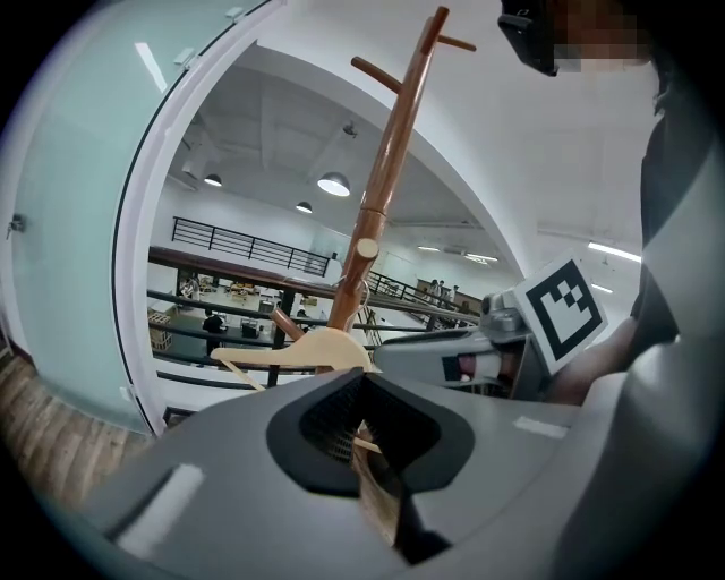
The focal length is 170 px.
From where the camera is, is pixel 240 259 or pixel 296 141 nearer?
pixel 296 141

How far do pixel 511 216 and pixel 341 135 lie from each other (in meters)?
3.505

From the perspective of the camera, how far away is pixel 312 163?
4146mm

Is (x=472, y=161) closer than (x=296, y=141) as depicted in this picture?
Yes

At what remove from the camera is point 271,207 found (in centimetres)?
540.3

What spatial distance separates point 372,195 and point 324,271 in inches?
263.36

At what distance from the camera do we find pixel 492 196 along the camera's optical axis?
1.582 m

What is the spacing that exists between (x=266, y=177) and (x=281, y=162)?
940mm

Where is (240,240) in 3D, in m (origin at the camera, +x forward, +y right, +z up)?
(5.255, -4.389, 1.710)

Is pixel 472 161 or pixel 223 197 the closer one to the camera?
pixel 472 161

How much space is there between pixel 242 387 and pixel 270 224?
6112 mm

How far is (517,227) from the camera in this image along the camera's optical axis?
89.38 inches

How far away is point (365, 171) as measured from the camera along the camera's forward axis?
399.2cm

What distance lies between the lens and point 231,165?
4.022 m

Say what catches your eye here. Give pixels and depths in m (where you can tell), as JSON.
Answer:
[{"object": "glass wall", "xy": [80, 225]}, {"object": "hanger", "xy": [300, 354]}, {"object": "brown coat rack pole", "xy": [390, 158], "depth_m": 0.171}]

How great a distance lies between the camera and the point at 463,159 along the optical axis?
1213 millimetres

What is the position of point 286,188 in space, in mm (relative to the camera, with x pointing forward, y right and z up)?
(5265, -2734, 3545)

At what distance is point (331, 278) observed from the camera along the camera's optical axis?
6.523 m
